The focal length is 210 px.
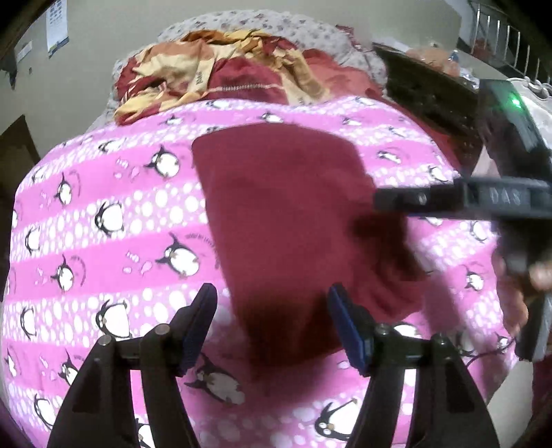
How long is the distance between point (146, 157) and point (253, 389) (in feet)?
1.011

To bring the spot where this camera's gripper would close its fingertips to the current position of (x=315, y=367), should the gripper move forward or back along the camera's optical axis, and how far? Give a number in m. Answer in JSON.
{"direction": "forward", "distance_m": 0.031}

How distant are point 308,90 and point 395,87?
0.620 m

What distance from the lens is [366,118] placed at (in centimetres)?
41.6

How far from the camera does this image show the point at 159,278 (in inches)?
8.20

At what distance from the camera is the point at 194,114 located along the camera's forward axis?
1.130ft

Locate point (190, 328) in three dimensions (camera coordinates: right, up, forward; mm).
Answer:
(-35, -41, 78)

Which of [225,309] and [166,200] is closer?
[225,309]

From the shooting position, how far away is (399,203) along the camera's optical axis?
12.5 centimetres

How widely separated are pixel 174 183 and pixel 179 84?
0.459 meters

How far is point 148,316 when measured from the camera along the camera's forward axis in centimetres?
18.2

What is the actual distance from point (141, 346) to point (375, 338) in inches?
3.59

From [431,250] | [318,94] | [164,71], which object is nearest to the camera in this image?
[431,250]

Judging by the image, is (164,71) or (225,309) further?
(164,71)

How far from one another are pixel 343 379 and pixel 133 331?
0.706ft

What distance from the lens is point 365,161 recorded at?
0.317m

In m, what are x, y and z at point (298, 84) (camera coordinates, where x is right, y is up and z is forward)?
(0.095, 0.557, 0.663)

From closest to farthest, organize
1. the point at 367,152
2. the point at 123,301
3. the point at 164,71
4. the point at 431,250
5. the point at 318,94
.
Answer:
the point at 123,301
the point at 431,250
the point at 367,152
the point at 164,71
the point at 318,94

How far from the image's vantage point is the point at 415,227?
27.8 centimetres

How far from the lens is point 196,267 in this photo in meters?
0.218

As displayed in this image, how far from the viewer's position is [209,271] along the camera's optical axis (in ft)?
0.713

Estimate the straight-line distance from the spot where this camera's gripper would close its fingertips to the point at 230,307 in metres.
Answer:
0.081

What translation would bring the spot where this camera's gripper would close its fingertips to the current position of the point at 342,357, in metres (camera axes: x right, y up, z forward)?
(0.066, -0.085, 0.038)

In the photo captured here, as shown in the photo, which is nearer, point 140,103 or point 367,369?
point 367,369

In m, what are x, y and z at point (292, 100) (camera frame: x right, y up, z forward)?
(0.065, 0.455, 0.633)

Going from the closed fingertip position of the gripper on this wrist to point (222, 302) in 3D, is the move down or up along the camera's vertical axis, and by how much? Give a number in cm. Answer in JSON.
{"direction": "down", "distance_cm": 3.4}

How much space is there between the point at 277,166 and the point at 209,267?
0.426 ft
